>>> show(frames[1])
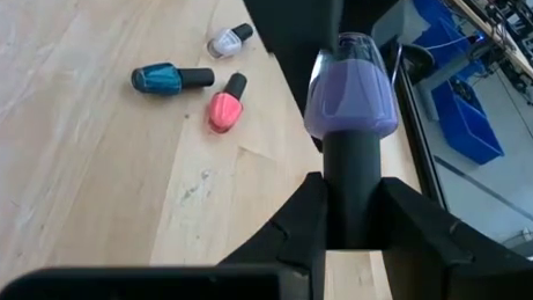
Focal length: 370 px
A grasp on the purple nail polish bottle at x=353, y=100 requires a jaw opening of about 2.3 centimetres.
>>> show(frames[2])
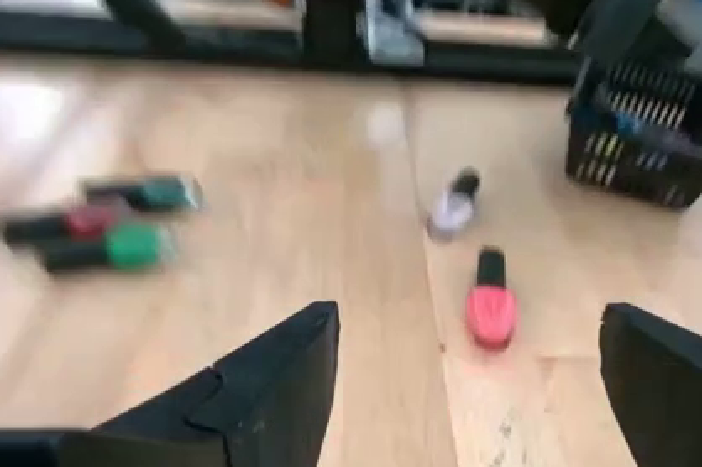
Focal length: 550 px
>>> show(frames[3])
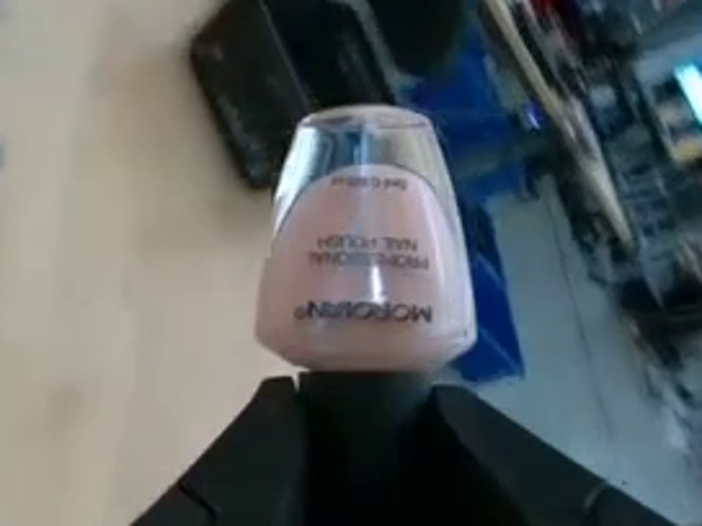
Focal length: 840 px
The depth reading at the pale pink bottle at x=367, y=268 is 9.5 centimetres.
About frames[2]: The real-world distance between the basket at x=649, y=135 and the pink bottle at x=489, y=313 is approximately 17.1 centimetres.
